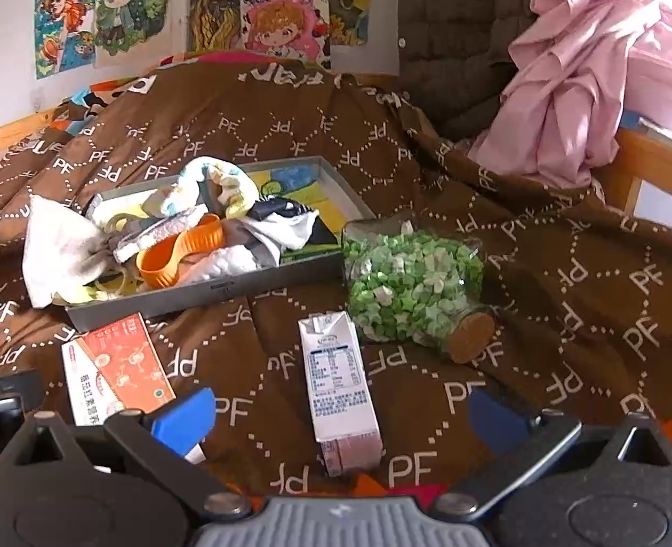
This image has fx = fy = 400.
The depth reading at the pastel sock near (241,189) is 15.2 inches.
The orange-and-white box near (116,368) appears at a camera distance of 10.0 inches.
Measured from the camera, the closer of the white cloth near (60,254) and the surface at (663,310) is the surface at (663,310).
